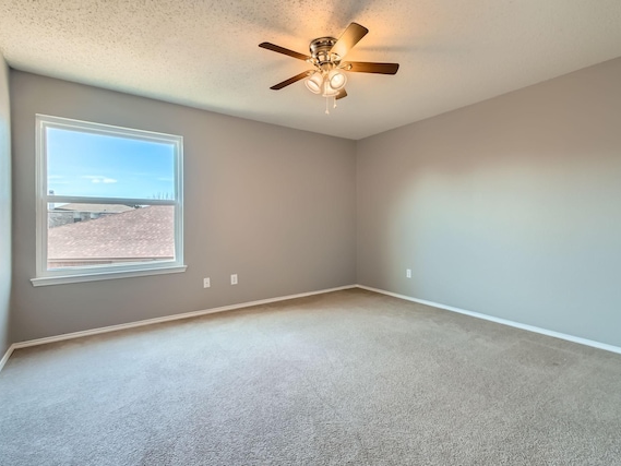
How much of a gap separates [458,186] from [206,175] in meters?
3.06

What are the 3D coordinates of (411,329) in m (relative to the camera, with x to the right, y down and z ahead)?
(1.05, 0.99, 3.13)

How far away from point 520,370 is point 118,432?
263cm

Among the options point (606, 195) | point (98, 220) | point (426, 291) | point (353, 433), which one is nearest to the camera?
point (353, 433)

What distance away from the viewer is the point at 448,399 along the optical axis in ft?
6.17

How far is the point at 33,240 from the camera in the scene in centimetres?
293

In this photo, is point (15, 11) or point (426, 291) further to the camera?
point (426, 291)

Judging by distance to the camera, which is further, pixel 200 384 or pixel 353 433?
pixel 200 384

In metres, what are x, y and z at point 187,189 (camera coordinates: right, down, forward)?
(-1.42, -0.51, 3.68)

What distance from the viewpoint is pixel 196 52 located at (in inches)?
98.0

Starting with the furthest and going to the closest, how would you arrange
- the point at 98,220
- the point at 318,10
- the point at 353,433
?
1. the point at 98,220
2. the point at 318,10
3. the point at 353,433

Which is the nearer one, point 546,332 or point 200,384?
point 200,384

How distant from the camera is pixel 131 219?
11.3 feet

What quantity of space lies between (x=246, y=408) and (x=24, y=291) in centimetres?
245

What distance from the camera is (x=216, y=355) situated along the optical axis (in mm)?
2626

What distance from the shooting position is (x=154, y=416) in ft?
5.99

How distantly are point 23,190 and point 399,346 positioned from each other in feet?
11.9

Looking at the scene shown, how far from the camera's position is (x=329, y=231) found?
15.9ft

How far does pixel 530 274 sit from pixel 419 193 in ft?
5.37

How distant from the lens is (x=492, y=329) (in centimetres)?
308

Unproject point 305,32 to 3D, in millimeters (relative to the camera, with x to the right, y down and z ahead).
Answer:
(-33, -1397, 2155)

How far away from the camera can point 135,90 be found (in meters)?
3.22

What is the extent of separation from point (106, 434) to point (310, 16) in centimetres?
270
